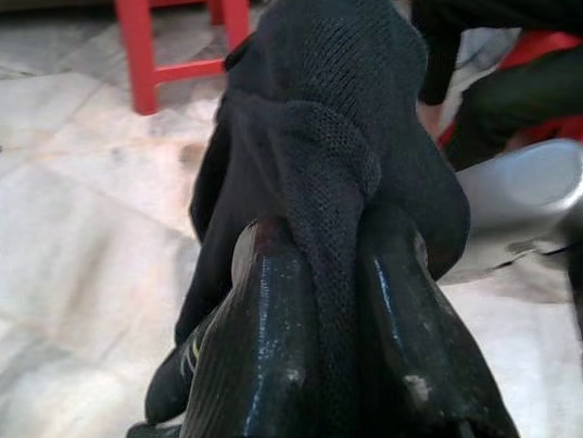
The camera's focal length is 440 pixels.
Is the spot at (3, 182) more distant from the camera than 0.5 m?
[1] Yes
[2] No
[1]
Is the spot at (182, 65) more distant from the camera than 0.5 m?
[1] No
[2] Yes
[2]
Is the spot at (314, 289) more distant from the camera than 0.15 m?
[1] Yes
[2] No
[2]
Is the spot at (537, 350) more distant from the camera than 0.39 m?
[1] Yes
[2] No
[1]
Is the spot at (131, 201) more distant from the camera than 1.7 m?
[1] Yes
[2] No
[2]
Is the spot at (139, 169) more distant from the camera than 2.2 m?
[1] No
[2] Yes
[1]
